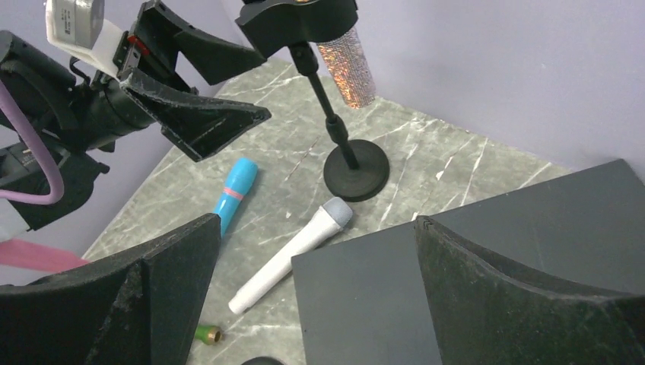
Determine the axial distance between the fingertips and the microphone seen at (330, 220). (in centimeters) 18.5 cm
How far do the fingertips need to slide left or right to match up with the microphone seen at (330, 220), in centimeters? right by 0.8 cm
